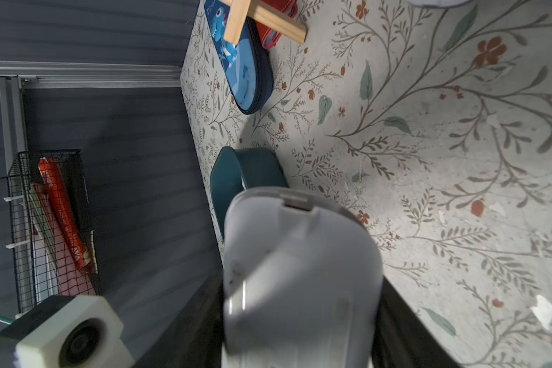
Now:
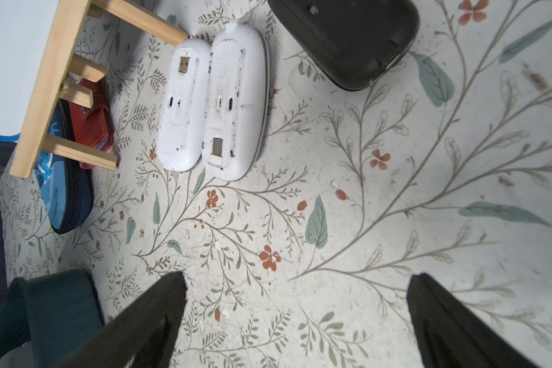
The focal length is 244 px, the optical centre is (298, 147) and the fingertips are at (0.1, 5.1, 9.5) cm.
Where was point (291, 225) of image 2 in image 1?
out of view
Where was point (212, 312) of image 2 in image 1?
[465, 204]
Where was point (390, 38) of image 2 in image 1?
out of view
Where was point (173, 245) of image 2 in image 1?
[395, 122]
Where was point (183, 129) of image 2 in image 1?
out of view
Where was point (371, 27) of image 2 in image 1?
out of view
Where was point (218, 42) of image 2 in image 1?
out of view
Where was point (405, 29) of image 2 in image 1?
out of view
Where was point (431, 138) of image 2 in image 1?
out of view
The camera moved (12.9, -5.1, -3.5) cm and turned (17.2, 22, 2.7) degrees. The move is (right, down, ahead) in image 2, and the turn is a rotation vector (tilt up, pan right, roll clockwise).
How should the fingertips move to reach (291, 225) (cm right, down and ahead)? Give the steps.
In image 1: out of view, so can't triangulate
Depth ≈ 18.0 cm
Right of the camera ≈ -0.5 cm
Down from the camera ≈ 5.4 cm
From the fingertips = (right, down, depth) - fingertips = (-0.5, 5.4, 18.0) - (0.1, 5.1, 9.5) = (-0.6, 0.3, 8.5) cm
Between the fingers? no
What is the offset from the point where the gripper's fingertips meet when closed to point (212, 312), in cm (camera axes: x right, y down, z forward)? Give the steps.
In image 1: (465, 204)
Lens distortion: small
Corrected for the turn = (465, 204) rotated by (-17.2, -22, -2.7) degrees = (365, 267)
Disparity in x = 365 - 212 = 153 px
Pixels from centre = 365 - 298 = 67 px
Depth = (focal length × move right - pixels from centre × move ahead) / disparity = (244 × 12.9 - 67 × (-3.5)) / 153 = (3147.6 - (-234.5)) / 153 = 3382.1 / 153 = 22.1 cm
Right of the camera ≈ -7.9 cm
Down from the camera ≈ 13.9 cm
From the fingertips = (right, down, depth) - fingertips = (-7.9, 13.9, 22.1) - (0.1, 5.1, 9.5) = (-8.0, 8.8, 12.6) cm
Between the fingers? no
